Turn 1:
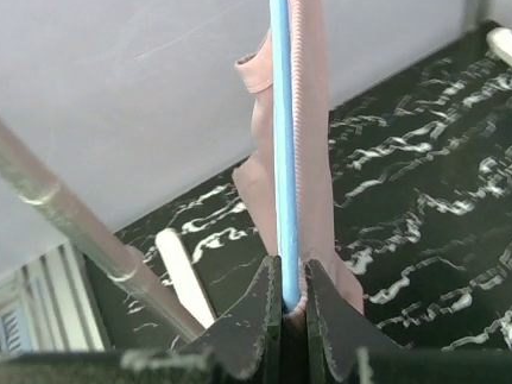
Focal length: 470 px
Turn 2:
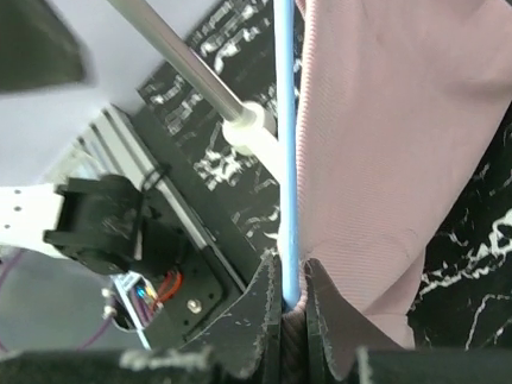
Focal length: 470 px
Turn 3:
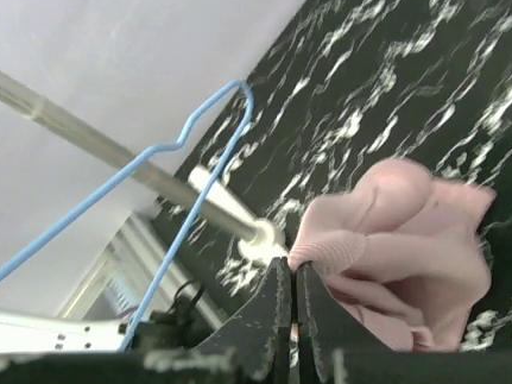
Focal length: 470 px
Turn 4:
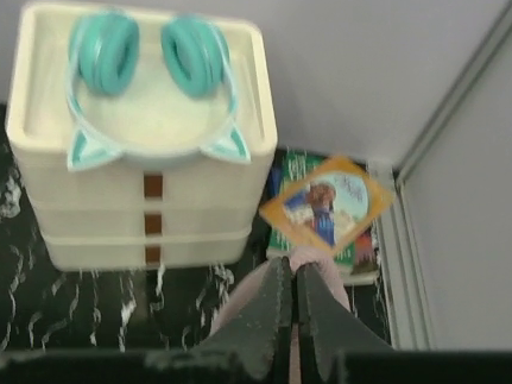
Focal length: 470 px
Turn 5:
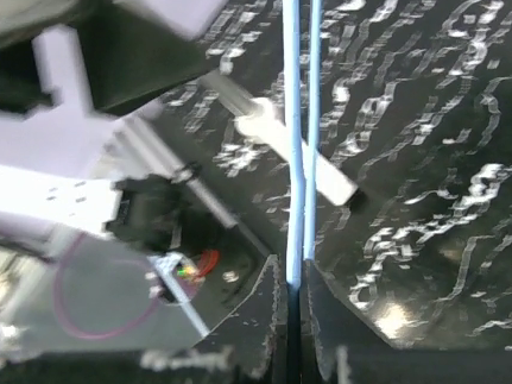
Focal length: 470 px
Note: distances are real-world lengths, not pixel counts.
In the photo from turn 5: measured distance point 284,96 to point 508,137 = 29.9 centimeters
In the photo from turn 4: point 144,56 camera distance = 57.0 centimeters
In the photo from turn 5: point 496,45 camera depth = 48.2 centimeters
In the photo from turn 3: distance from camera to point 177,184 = 50.4 centimeters
